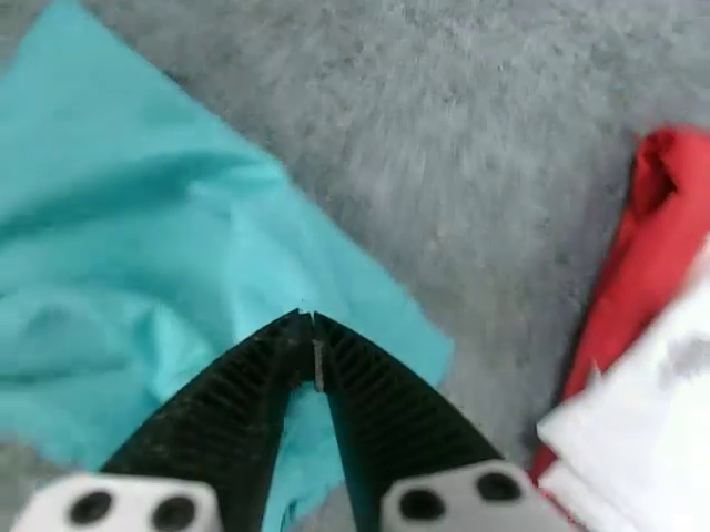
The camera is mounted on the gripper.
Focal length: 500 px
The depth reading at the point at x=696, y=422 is 18.5cm.
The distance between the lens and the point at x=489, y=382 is 21.4cm.
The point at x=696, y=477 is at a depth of 19.4cm.
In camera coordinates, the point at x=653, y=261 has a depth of 18.4cm.
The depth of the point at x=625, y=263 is 19.3cm.
